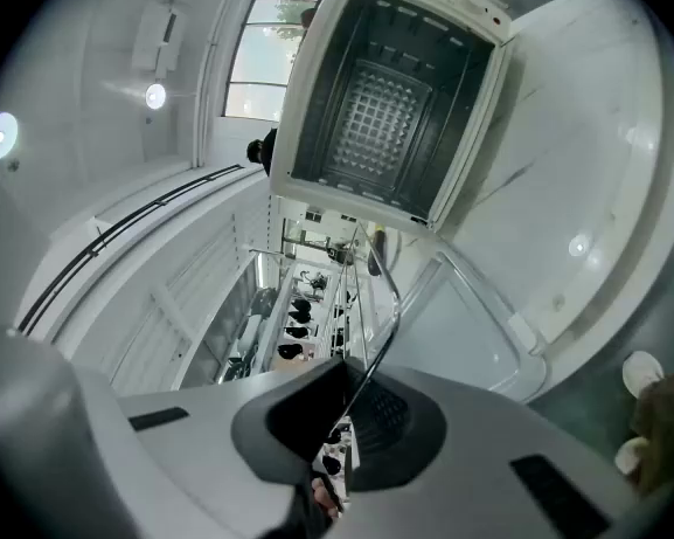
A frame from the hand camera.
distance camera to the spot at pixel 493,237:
157 mm
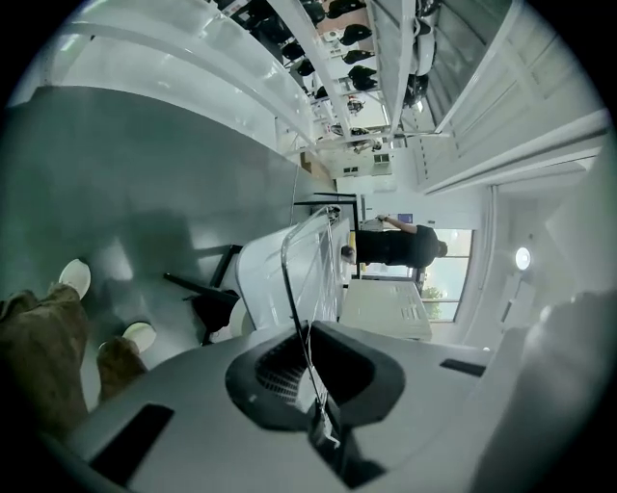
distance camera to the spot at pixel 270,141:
1427 mm
